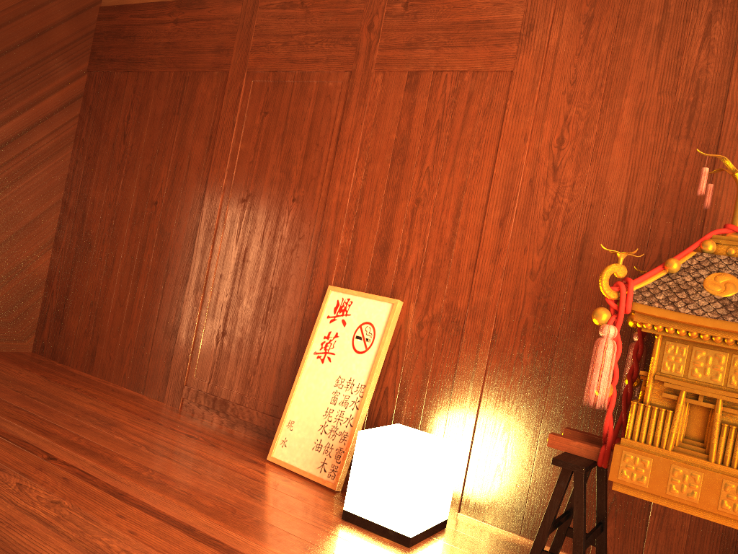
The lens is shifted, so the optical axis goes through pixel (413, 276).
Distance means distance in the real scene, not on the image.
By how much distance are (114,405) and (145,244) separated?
36.3 inches

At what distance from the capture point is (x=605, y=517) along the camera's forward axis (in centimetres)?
208

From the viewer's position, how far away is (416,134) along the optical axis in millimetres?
2786

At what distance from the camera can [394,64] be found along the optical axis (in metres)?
2.87

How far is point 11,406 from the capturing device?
2810mm

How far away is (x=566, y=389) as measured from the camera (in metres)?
2.35

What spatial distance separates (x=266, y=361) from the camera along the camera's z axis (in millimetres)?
3067

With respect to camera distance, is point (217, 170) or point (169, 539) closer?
point (169, 539)

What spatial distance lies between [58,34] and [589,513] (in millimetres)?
3909

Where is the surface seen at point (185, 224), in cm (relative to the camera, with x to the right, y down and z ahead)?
(-123, -28, 343)

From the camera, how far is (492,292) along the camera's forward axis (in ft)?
8.29

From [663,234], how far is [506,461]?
1020 mm

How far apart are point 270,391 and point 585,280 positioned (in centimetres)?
157

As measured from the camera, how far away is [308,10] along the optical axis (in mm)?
3155

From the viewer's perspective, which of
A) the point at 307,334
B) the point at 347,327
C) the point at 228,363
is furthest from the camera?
the point at 228,363

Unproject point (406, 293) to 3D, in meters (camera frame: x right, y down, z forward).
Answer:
(-0.03, 0.07, 2.73)

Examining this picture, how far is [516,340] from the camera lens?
2.47 meters

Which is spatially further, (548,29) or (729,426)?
(548,29)

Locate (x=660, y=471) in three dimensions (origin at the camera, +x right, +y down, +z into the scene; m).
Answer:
(0.66, 0.52, 1.71)

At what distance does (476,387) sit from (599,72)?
1300 mm

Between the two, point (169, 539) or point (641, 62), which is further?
point (641, 62)

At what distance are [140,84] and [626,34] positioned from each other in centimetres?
277

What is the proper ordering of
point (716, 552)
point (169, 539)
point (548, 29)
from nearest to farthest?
1. point (169, 539)
2. point (716, 552)
3. point (548, 29)
